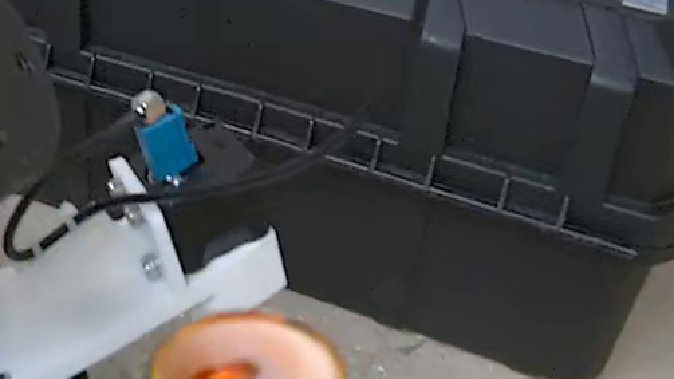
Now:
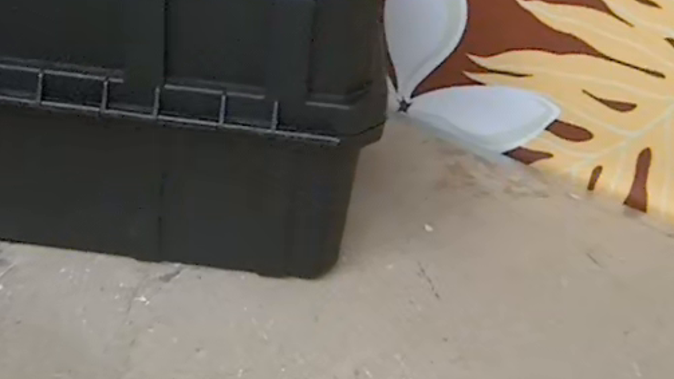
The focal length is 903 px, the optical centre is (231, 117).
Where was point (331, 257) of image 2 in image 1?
[596, 368]
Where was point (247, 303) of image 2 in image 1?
out of view
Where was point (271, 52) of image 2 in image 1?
[571, 143]
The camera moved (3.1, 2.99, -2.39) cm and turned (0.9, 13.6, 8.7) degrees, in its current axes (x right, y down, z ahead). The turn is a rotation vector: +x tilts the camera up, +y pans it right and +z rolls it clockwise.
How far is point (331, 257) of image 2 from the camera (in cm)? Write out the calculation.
In image 1: (596, 368)
Lens distortion: small, but non-square pixels can throw off triangulation
Estimated depth ≈ 49.9 cm
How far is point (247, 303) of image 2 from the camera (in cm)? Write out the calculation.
In image 1: out of view, so can't triangulate
Estimated depth ≈ 48.3 cm
